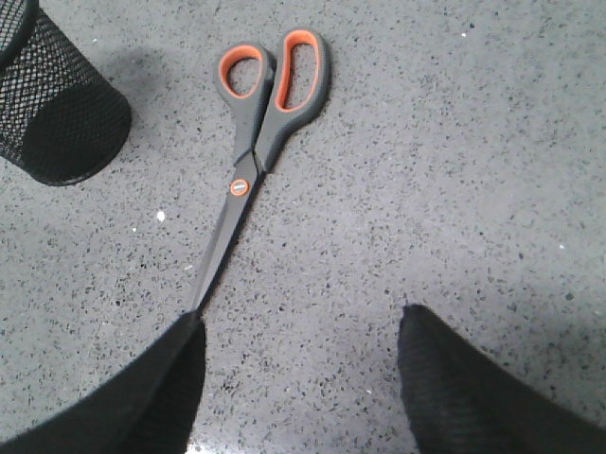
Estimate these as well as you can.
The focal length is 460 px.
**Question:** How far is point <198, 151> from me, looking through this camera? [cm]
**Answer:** 29.9

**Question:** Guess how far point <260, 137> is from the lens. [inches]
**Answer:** 11.0

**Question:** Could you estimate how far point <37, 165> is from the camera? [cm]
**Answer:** 28.9

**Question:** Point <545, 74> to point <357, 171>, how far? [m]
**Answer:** 0.120

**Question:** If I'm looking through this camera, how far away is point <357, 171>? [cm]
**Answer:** 26.8

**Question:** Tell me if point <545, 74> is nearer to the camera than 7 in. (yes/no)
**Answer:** No

